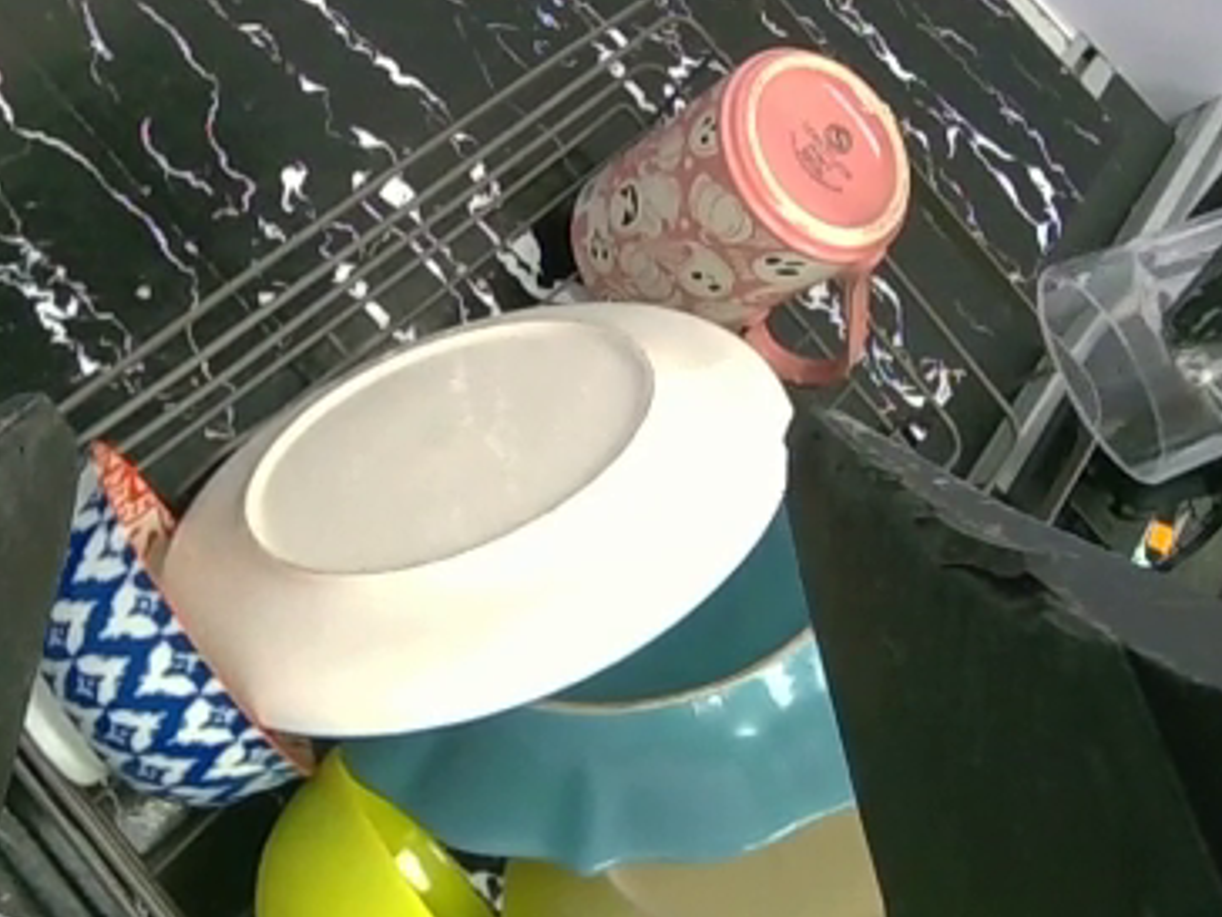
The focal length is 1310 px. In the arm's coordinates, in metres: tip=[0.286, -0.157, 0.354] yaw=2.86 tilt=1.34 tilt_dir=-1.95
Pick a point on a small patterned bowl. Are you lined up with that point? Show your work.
Small patterned bowl: at (129, 680)
Spot straight below the gripper: (104, 689)
Gap right in the image: about 0.006 m
Gap up in the image: about 0.002 m
Image right, in the arm's axes = (cos(yaw), sin(yaw)) = (cos(2.86), sin(2.86)) = (-0.961, 0.278)
Image up, in the arm's axes = (-sin(yaw), cos(yaw)) = (-0.278, -0.961)
Move = gap right * image right + gap up * image up = 0.006 * (-0.961, 0.278) + 0.002 * (-0.278, -0.961) = (-0.006, 0.000) m
Goal = tip + move = (0.286, -0.157) + (-0.006, 0.000) = (0.280, -0.157) m
Distance to move = sqrt((-0.006)^2 + 0.000^2) = 0.006 m
Lined up (within 0.02 m)? 0.006 < 0.02, so yes
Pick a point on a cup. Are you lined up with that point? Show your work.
Cup: at (770, 193)
Spot straight below the gripper: (104, 689)
Gap right in the image: about 0.207 m
Gap up in the image: about 0.180 m
Image right, in the arm's axes = (cos(yaw), sin(yaw)) = (cos(2.86), sin(2.86)) = (-0.961, 0.278)
Image up, in the arm's axes = (-sin(yaw), cos(yaw)) = (-0.278, -0.961)
Move = gap right * image right + gap up * image up = 0.207 * (-0.961, 0.278) + 0.180 * (-0.278, -0.961) = (-0.249, -0.115) m
Goal = tip + move = (0.286, -0.157) + (-0.249, -0.115) = (0.037, -0.272) m
Distance to move = sqrt((-0.249)^2 + (-0.115)^2) = 0.274 m
Lined up (within 0.02 m)? 0.274 >= 0.02, so no
